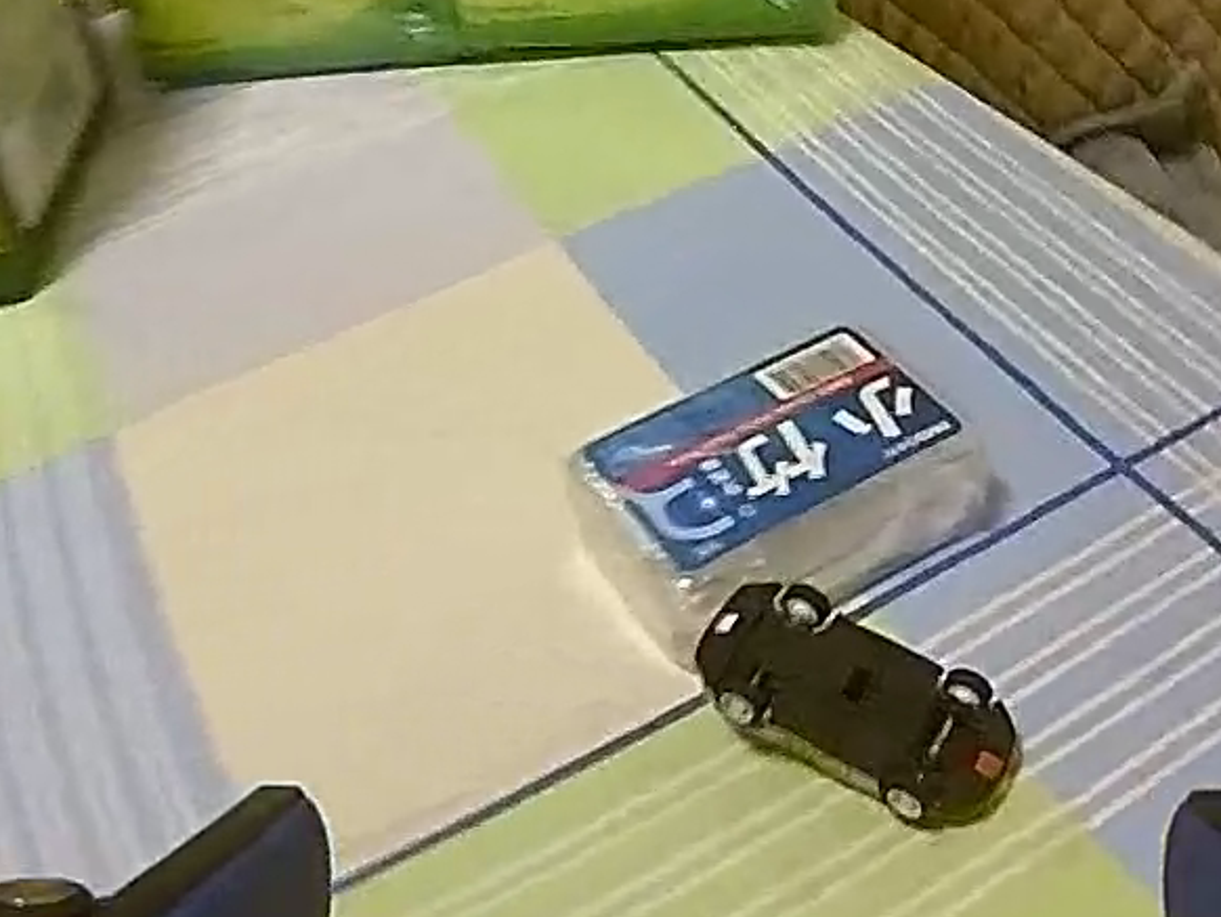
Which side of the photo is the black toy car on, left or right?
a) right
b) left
a) right
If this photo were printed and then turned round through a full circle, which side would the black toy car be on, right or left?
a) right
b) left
a) right
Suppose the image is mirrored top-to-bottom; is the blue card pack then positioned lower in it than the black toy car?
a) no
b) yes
b) yes
